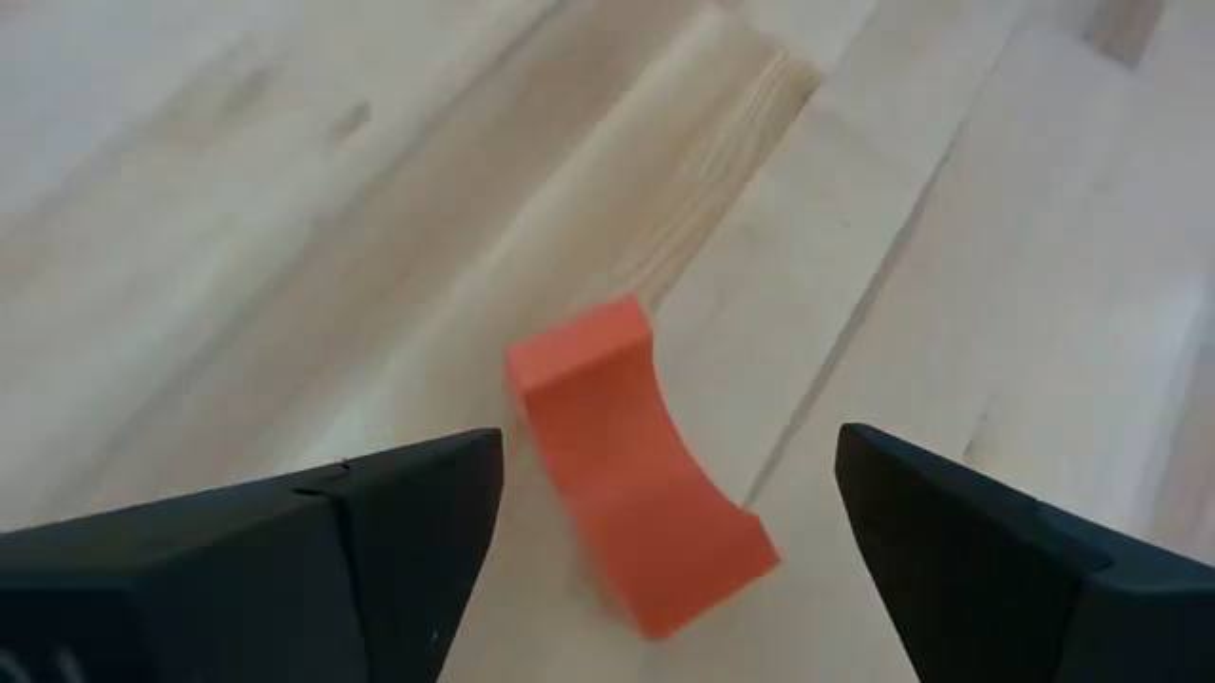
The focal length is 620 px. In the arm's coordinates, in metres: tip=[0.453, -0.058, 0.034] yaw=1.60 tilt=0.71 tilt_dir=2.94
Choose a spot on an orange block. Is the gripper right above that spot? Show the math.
Orange block: at (636, 496)
Spot straight below the gripper: (643, 471)
Error right in the image ~ -0.002 m
Error up in the image ~ -0.005 m
Image right, in the arm's axes = (cos(yaw), sin(yaw)) = (cos(1.60), sin(1.60)) = (-0.029, 1.000)
Image up, in the arm's axes = (-sin(yaw), cos(yaw)) = (-1.000, -0.029)
Move = error right * image right + error up * image up = -0.002 * (-0.029, 1.000) + (-0.005) * (-1.000, -0.029) = (0.005, -0.002) m
Target = tip + move = (0.453, -0.058) + (0.005, -0.002) = (0.458, -0.060) m
Distance to move = sqrt(0.005**2 + (-0.002)**2) = 0.005 m
Lined up (within 0.02 m)? 0.005 < 0.02, so yes
